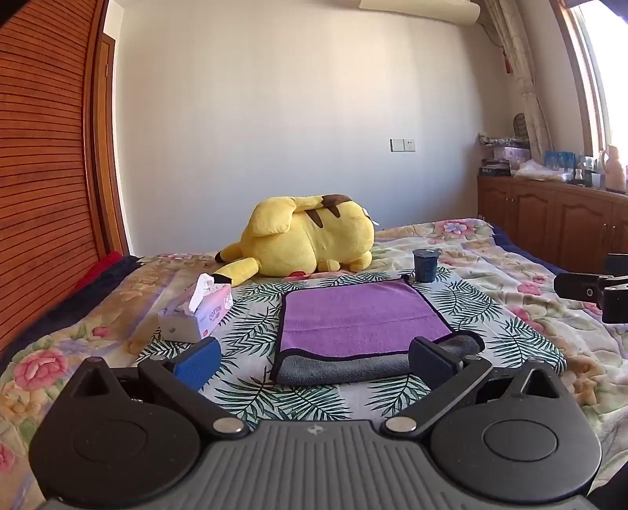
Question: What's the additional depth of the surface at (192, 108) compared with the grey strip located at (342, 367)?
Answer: 111.1 centimetres

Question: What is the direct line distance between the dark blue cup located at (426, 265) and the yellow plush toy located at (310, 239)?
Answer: 31.8 centimetres

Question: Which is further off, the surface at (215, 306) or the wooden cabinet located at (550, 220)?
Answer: The wooden cabinet located at (550, 220)

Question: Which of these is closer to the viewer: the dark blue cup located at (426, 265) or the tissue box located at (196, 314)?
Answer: The tissue box

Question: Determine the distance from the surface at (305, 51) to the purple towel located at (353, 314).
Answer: 169.0 centimetres

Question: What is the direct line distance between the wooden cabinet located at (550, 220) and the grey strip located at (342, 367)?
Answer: 143.8 centimetres

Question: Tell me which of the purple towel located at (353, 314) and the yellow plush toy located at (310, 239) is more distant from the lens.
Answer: The yellow plush toy

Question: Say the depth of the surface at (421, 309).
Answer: 50.7 centimetres

